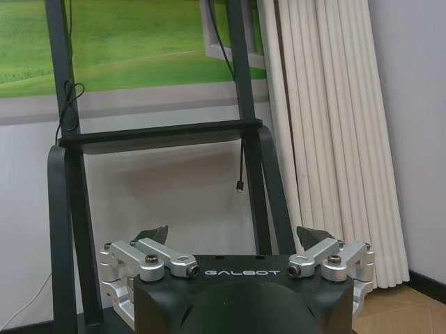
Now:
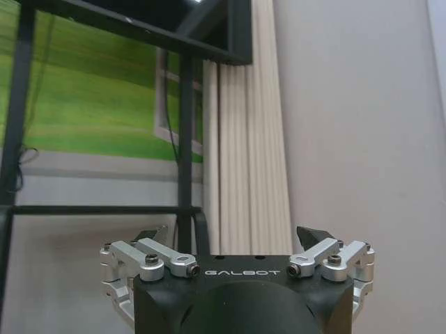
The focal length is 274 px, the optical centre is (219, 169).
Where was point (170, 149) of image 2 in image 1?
[225, 67]
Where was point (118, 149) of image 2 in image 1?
[170, 78]
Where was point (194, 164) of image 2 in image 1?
[256, 81]
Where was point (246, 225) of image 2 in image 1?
[326, 142]
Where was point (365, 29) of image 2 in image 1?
out of view
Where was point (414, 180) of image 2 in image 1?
out of view
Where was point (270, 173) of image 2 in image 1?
[355, 74]
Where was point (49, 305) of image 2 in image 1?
[133, 235]
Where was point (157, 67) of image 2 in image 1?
out of view
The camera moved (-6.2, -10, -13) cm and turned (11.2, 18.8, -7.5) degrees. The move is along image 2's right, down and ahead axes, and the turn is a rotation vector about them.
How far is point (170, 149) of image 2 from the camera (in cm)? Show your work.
Same point in image 1: (225, 67)
Lens distortion: small
With the camera's turn undone = (225, 67) rotated by (-11.2, -18.8, 7.5) degrees = (144, 118)
Parallax in y = 118 - 149 = -31 px
Pixels from centre = 118 - 169 = -51 px
Depth = (focal length × move down - pixels from centre × move ahead) / parallax = (274 × (-10) - (-51) × (-13)) / (-31) = (-2740 - 663) / (-31) = -3403 / (-31) = 109.8 cm
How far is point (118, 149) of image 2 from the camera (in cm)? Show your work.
Same point in image 1: (170, 78)
Lens distortion: small
With the camera's turn undone = (170, 78) rotated by (-11.2, -18.8, 7.5) degrees = (83, 116)
Parallax in x = 83 - 118 = -35 px
Pixels from centre = 83 - 219 = -136 px
Depth = (focal length × move right - pixels from centre × move ahead) / parallax = (274 × (-6.2) - (-136) × (-13)) / (-35) = (-1698.8 - 1768) / (-35) = -3466.8 / (-35) = 99.1 cm
